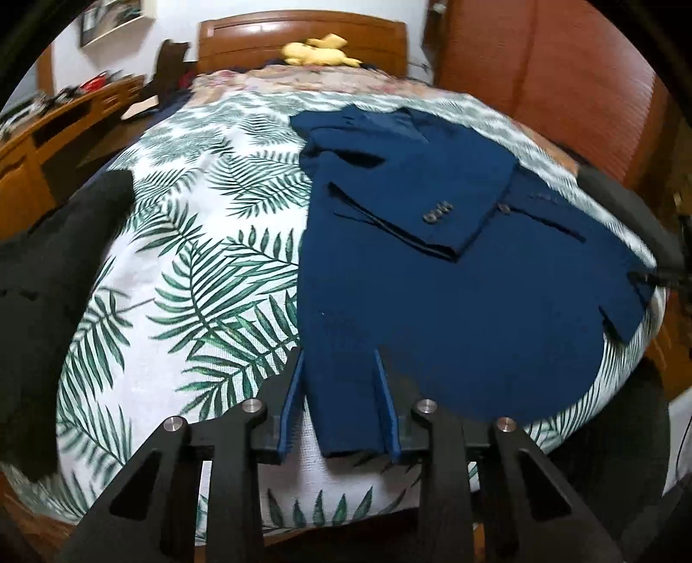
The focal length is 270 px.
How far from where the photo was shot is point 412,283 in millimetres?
165

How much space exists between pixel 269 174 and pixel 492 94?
1360 millimetres

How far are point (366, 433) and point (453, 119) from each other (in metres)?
0.859

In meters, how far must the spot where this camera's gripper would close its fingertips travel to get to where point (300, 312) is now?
0.032

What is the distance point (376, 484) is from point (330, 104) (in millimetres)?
776

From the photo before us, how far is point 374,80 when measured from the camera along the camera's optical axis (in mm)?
1094

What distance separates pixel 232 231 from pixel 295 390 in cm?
17.3

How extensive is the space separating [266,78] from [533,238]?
1377 millimetres

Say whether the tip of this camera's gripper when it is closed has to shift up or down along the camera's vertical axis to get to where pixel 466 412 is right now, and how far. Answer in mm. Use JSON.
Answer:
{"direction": "down", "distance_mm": 22}

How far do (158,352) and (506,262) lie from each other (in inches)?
10.37

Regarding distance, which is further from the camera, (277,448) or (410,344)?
(410,344)

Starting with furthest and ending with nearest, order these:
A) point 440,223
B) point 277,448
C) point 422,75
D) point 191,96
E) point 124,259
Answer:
1. point 422,75
2. point 191,96
3. point 440,223
4. point 124,259
5. point 277,448

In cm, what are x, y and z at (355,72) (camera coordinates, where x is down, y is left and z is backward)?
(-122.3, -9.0, -111.8)

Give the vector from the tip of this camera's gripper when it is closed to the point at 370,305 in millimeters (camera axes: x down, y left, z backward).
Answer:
(-27, -17, -16)

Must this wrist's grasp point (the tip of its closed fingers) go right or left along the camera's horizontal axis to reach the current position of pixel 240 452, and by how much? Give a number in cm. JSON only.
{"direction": "left", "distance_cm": 2.5}

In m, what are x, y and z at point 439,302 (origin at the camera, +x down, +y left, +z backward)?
(0.007, -0.061, -0.156)

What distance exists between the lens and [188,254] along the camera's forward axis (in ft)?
0.617

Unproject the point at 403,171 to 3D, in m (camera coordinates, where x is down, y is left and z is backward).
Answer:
(-0.144, -0.076, -0.291)

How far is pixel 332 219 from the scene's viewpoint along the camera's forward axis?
0.205m

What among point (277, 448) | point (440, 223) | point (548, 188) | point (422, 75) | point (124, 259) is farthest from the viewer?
point (422, 75)

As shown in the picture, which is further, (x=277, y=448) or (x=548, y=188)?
(x=548, y=188)

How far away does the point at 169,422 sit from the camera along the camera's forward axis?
63 mm

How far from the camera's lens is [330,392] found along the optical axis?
0.105 meters

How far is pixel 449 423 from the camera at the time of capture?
0.066m

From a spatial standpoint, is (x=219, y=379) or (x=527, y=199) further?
(x=527, y=199)

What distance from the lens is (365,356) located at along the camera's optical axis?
121mm

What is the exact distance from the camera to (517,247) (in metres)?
0.215
